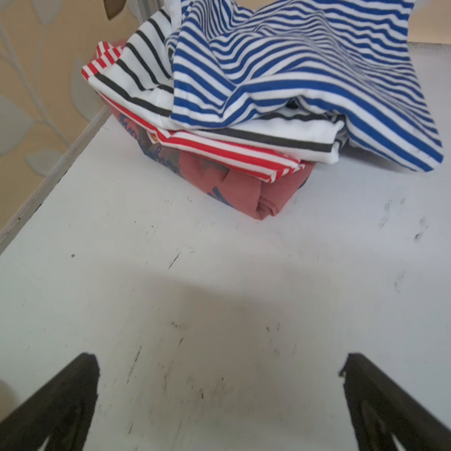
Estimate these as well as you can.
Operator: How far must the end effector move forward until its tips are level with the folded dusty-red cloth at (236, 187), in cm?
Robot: Around 12.0 cm.
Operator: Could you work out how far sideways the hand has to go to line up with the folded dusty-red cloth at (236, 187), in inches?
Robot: Right: 0.5 in.
